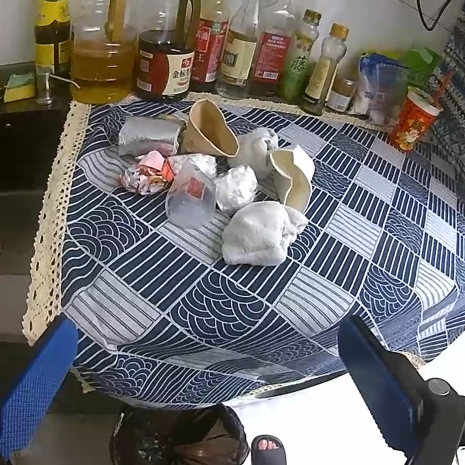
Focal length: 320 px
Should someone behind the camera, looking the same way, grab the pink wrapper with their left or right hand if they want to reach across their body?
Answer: right
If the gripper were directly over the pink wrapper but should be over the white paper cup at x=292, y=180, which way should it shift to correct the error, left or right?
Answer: right
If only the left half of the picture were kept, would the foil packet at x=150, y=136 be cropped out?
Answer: no
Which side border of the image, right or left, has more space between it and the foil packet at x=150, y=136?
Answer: right
